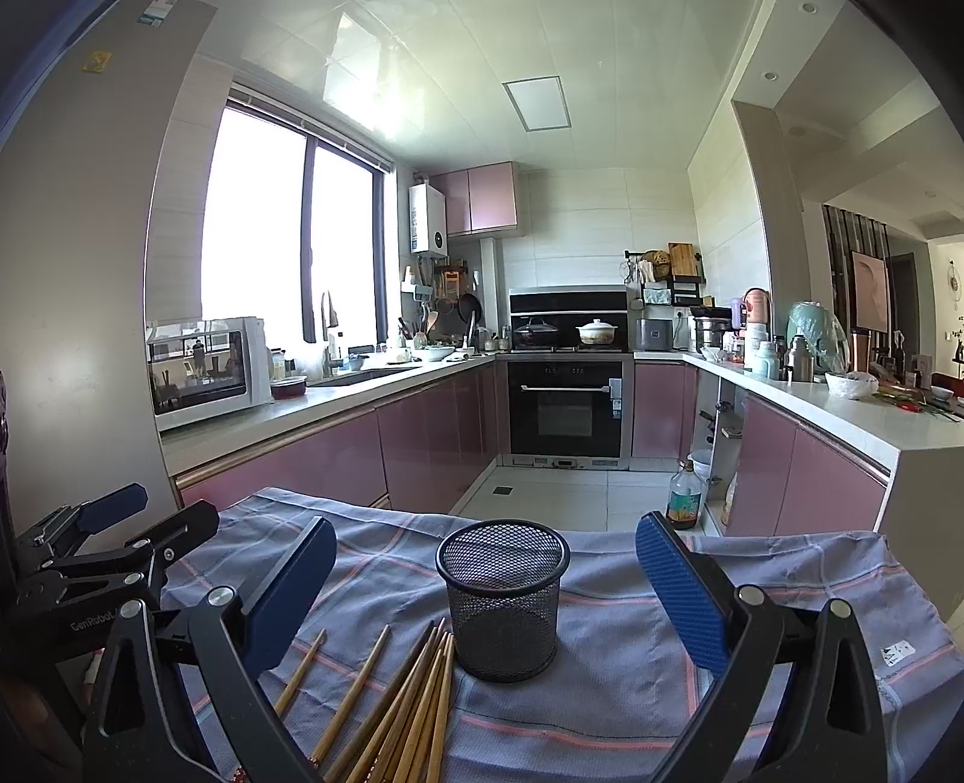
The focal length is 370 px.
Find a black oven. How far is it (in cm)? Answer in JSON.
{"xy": [564, 406], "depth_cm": 237.1}
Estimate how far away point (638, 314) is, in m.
2.517
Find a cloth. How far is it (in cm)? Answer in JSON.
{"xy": [614, 700], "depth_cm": 18.5}
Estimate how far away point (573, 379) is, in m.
2.303
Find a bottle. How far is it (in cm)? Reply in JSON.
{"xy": [687, 485], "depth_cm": 153.9}
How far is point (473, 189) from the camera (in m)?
2.448
